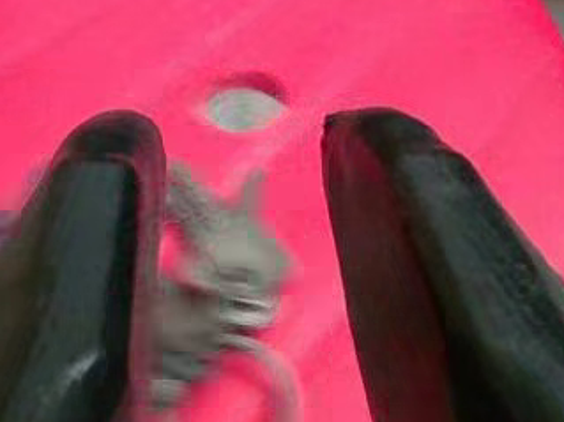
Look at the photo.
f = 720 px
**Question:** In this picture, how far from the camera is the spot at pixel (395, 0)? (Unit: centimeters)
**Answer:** ~29.2 centimeters

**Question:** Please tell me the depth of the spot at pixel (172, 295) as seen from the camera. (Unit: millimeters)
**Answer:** ~174 millimeters

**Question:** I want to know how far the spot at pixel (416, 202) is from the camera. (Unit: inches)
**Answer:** ~2.8 inches

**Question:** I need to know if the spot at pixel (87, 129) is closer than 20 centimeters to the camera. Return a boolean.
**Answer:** true

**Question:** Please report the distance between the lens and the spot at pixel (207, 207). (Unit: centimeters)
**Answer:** ~19.2 centimeters

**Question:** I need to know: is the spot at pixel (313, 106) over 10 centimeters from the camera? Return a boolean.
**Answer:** true

